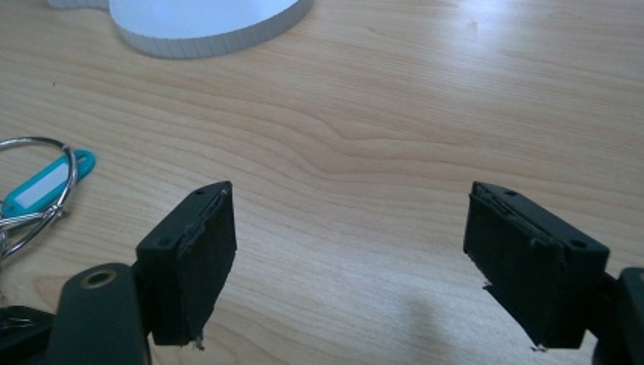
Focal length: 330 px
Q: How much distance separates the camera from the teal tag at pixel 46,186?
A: 0.172m
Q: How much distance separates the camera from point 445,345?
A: 0.120m
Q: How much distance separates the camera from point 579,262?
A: 0.063m
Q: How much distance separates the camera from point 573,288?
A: 0.065m
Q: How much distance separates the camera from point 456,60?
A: 0.215m
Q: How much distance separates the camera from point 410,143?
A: 0.177m
